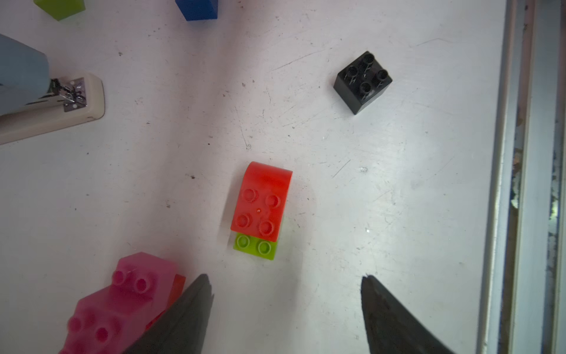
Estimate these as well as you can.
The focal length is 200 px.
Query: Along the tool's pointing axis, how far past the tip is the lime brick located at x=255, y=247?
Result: Roughly 4.4cm.
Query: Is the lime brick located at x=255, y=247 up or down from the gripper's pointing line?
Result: Down.
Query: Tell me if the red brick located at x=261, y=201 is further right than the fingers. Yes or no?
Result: No.
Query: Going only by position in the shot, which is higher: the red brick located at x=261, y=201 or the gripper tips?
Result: The red brick located at x=261, y=201.
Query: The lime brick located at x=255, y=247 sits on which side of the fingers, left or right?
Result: Left.
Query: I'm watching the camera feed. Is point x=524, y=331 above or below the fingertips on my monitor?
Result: Below.
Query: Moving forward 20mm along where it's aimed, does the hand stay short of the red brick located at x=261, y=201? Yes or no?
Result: Yes.
